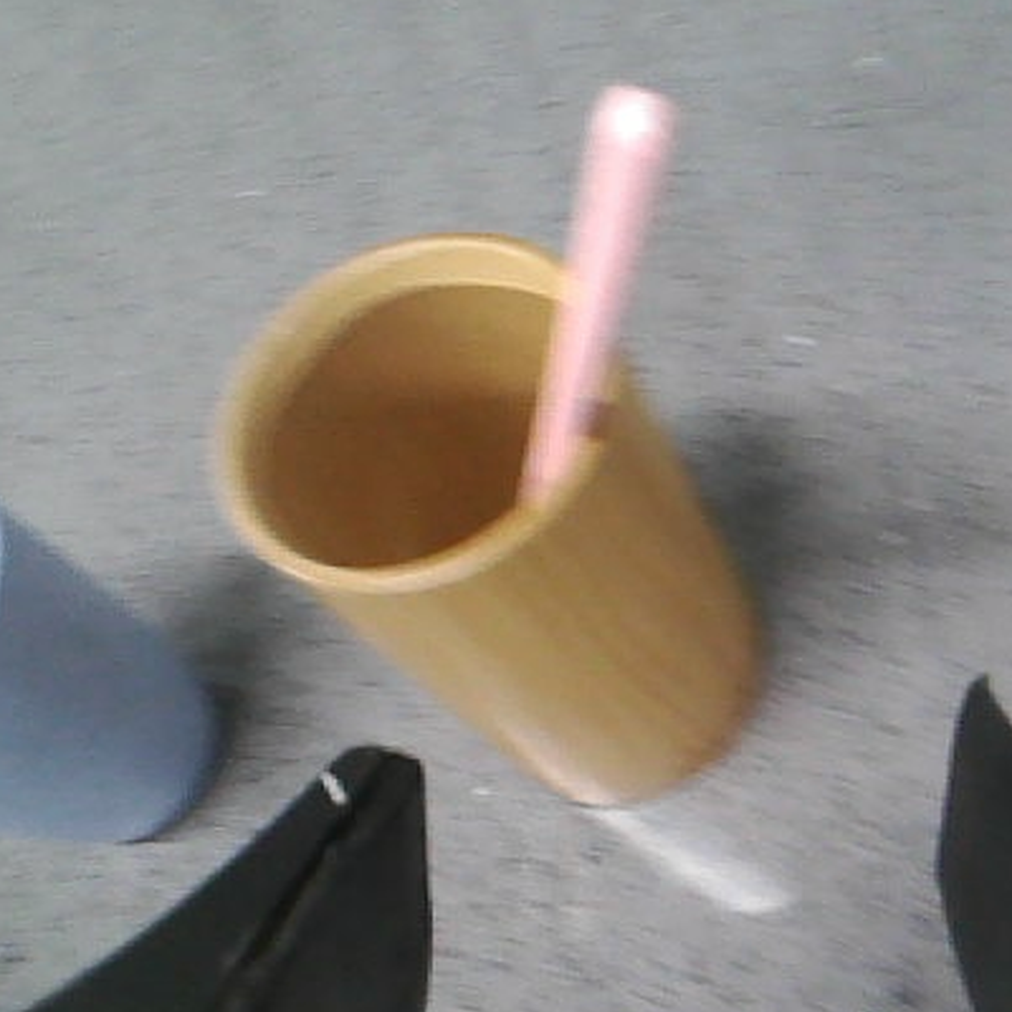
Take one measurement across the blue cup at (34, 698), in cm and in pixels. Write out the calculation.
Actual size ≈ 7.7 cm
Edge pixels: (34, 535), (34, 833)
Size in pixels = 833 - 535 = 298 px
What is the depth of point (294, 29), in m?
0.554
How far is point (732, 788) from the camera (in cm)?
32.0
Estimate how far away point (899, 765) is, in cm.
31.1
